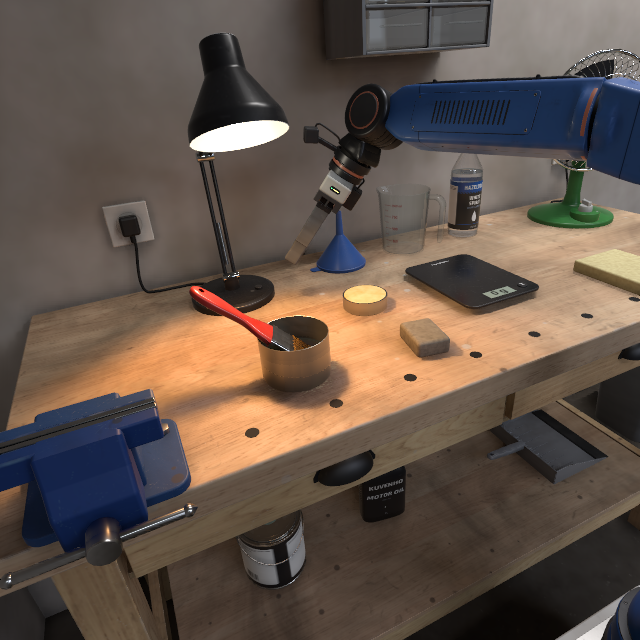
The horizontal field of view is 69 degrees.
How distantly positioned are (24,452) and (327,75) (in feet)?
3.030

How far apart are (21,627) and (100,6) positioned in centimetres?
137.0

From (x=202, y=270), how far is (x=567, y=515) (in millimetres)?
1091

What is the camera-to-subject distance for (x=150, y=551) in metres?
0.605

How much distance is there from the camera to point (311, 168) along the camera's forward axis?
107.7 cm

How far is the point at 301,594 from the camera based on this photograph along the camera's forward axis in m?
1.047

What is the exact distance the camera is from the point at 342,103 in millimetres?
1045

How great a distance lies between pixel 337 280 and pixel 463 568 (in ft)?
2.383

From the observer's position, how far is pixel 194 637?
98.2 centimetres

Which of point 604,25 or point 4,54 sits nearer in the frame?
point 4,54

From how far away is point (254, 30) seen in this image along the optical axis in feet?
2.996

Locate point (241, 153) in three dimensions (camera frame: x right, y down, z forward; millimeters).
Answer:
(-169, -358, 998)

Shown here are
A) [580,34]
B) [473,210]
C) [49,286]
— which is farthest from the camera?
[580,34]

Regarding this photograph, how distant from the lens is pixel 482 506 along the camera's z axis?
1219 millimetres

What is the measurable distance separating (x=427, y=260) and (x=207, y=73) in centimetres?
64.0

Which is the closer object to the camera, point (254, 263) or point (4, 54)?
point (4, 54)

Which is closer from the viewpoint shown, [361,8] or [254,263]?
[361,8]

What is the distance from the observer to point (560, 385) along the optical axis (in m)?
0.852

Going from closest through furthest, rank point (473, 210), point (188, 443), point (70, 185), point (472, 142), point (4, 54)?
point (188, 443) < point (472, 142) < point (4, 54) < point (70, 185) < point (473, 210)

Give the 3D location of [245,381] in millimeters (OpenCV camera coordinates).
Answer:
(-111, 92, 695)

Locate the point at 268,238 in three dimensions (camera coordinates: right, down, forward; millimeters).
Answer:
(-122, -194, 1103)

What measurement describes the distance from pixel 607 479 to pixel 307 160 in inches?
45.66

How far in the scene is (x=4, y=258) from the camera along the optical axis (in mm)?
894
